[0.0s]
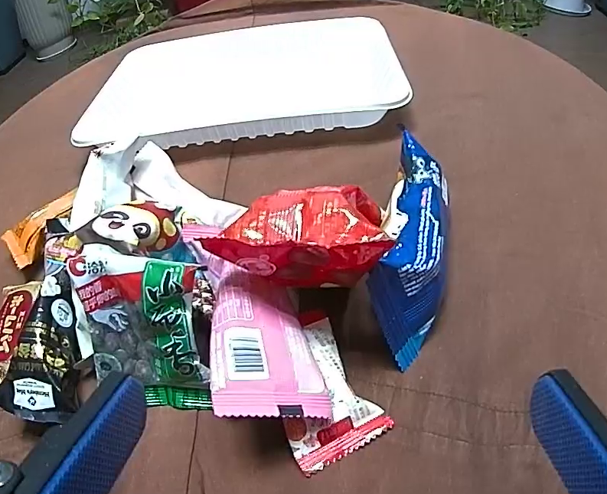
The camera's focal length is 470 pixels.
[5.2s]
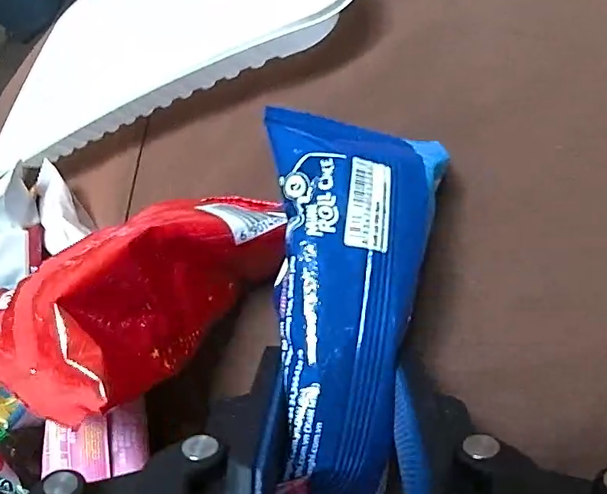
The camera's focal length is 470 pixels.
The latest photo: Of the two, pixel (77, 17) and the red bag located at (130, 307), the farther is pixel (77, 17).
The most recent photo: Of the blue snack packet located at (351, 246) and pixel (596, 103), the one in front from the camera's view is the blue snack packet located at (351, 246).
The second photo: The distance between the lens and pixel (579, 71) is 15.5 centimetres.
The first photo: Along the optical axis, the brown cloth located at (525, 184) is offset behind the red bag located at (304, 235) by 11.8 centimetres.
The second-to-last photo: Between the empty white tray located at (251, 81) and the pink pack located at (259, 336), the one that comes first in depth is the pink pack.
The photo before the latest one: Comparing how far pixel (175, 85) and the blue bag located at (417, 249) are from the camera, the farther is pixel (175, 85).
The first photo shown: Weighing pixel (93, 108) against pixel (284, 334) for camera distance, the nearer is pixel (284, 334).
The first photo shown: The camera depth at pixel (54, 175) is 39.2 centimetres.
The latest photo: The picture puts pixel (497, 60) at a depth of 17.5 centimetres.
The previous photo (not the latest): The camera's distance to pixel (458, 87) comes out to 41.0 centimetres.
